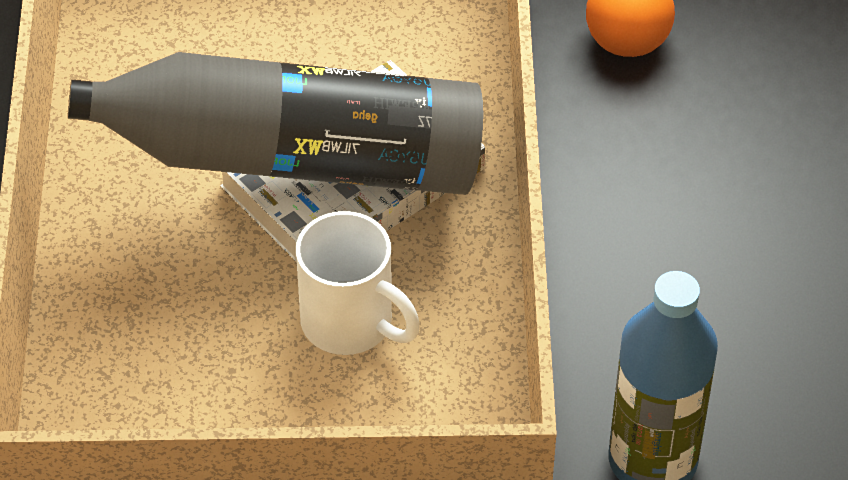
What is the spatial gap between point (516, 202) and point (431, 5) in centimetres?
22.7

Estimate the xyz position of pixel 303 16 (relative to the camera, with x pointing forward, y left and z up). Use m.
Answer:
(2.051, 0.103, 0.191)

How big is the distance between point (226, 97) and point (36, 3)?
214 mm

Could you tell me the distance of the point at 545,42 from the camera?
203.7cm

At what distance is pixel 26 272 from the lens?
1842 mm

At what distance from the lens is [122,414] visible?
70.80 inches

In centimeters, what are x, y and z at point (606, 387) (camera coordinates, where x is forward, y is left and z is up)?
(181.8, -13.8, -11.2)

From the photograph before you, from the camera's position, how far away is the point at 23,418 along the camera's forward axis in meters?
1.796

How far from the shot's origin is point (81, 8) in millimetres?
2056

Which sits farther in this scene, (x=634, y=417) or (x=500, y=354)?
(x=500, y=354)

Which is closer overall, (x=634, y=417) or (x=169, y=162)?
(x=634, y=417)

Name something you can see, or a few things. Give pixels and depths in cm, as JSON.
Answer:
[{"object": "mug", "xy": [352, 304], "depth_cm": 178.3}]

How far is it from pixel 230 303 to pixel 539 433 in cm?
32.4

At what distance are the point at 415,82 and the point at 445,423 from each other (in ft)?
0.864

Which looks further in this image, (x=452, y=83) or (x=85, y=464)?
(x=452, y=83)

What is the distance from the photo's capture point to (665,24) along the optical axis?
6.528 ft

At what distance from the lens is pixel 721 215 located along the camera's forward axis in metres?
1.922

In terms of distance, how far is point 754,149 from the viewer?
1.964 m
